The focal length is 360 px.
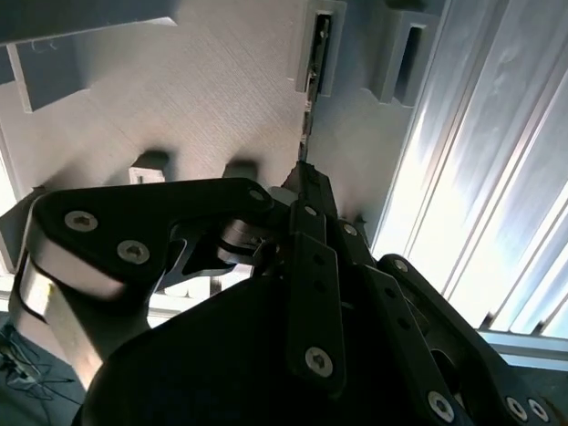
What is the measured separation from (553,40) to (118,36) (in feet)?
0.642

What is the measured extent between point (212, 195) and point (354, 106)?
0.325 feet

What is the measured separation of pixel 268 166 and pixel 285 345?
135mm

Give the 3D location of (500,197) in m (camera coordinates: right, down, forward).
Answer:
(0.123, -0.009, 0.205)

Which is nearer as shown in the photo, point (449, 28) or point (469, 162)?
point (449, 28)

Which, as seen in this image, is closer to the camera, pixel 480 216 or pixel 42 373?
pixel 480 216

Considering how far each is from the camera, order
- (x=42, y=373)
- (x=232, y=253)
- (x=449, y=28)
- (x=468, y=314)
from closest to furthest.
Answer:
(x=232, y=253) < (x=449, y=28) < (x=468, y=314) < (x=42, y=373)

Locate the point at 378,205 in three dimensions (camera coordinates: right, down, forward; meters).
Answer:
(0.054, -0.004, 0.205)

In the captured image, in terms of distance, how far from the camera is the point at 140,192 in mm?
94

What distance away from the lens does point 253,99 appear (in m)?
0.174

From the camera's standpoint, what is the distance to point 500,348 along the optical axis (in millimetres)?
277

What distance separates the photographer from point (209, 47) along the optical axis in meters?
0.162

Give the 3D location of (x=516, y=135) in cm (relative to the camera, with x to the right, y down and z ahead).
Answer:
(12.0, -4.0, 18.5)

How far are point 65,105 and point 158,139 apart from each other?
0.154 ft

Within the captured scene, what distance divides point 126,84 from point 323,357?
0.159 metres

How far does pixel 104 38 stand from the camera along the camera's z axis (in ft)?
0.526

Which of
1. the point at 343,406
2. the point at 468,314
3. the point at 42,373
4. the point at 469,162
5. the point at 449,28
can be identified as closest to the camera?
the point at 343,406

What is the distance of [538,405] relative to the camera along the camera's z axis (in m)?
0.085

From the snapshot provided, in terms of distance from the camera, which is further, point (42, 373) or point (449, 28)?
point (42, 373)

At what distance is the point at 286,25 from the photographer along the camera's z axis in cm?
15.7

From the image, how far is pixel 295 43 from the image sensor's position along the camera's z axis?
0.159m

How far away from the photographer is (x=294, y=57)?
0.163 metres

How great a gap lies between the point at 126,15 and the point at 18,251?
0.467 ft
